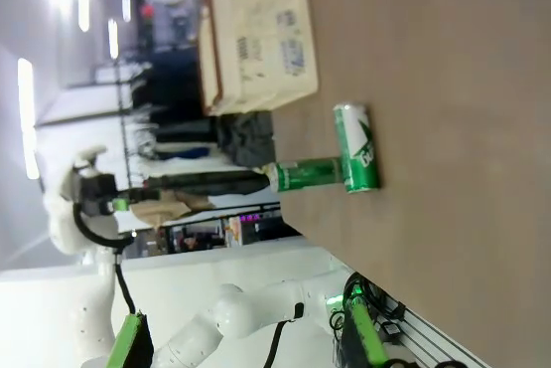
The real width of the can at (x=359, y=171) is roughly 0.048 m.
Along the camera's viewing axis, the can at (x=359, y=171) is 0.489 m out.
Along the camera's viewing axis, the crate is 0.643 m out.
